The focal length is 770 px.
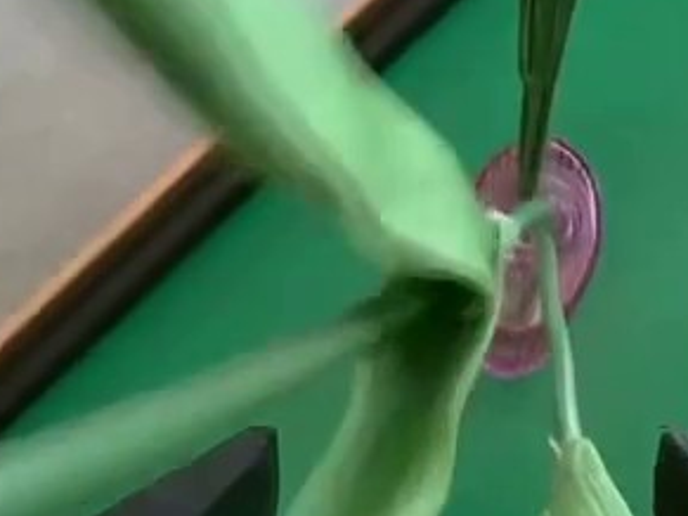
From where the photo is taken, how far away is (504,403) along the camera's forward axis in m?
0.295

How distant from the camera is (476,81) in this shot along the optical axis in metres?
0.347

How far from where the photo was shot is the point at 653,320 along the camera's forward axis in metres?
0.298

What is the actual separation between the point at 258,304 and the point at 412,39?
141mm

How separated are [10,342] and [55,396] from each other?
2.9cm

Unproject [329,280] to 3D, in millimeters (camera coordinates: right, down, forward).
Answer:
(-6, 10, 323)

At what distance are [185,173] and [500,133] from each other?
5.38 inches

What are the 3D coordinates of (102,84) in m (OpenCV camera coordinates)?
(-0.426, -0.305, 1.421)

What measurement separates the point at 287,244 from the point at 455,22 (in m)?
0.130

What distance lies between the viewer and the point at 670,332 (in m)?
0.295

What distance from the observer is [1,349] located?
32.1 centimetres

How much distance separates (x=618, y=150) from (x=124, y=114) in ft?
3.908

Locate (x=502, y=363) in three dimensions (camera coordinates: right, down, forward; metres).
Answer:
(0.062, 0.041, 0.296)

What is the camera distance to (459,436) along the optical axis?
0.960ft

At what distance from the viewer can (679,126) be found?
32.6 cm

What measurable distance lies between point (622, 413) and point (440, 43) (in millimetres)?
183

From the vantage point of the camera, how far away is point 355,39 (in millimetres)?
354

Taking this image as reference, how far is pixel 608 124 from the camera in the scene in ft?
1.085
